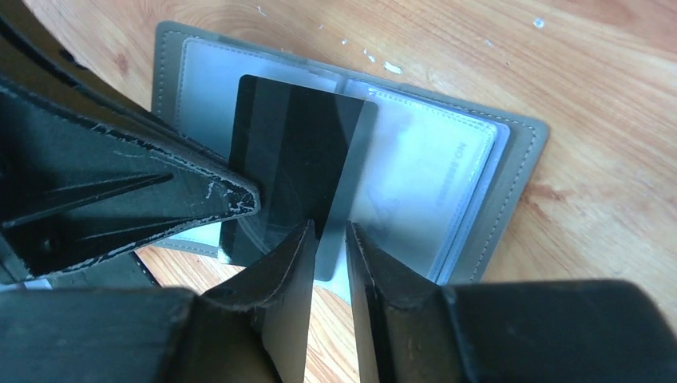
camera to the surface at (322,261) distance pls 15.8 cm.
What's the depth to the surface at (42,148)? 10.7 cm.
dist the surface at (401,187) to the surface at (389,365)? 8.6 cm.
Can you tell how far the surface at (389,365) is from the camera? 6.3 cm.
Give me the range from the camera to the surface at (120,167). 11.7 cm.
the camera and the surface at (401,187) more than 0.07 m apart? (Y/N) Y.
